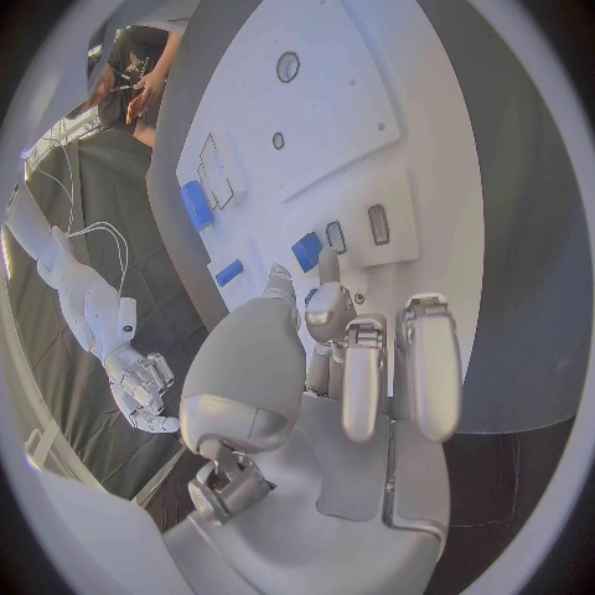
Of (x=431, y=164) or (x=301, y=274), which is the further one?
(x=301, y=274)

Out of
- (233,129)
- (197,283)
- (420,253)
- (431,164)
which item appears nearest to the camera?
(431,164)

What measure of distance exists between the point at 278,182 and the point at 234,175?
0.058 meters

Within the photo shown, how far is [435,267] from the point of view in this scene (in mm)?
102

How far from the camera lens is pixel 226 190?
0.530ft

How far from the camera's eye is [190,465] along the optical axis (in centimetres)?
70.8

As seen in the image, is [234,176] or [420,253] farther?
[234,176]

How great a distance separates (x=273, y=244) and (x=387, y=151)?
136mm

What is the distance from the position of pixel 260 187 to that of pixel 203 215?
4.74 inches

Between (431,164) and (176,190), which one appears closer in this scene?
(431,164)

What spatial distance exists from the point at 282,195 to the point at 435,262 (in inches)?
5.34

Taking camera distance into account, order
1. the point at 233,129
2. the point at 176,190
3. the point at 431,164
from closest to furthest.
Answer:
the point at 431,164 → the point at 233,129 → the point at 176,190

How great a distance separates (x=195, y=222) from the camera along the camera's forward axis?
0.700 feet

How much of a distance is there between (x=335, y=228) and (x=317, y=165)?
1.65 inches

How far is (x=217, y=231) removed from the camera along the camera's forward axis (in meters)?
0.242

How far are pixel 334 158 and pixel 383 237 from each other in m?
0.058

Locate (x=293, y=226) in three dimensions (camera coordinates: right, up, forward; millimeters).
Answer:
(-7, 57, 156)

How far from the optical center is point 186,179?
0.747 feet

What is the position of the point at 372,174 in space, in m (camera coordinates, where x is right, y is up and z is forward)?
(0.050, 0.071, 0.099)

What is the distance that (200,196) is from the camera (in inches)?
8.16

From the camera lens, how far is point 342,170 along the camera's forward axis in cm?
11.0

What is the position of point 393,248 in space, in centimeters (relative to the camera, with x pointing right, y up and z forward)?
(6.8, 3.0, 11.0)

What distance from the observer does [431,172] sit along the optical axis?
0.077 meters
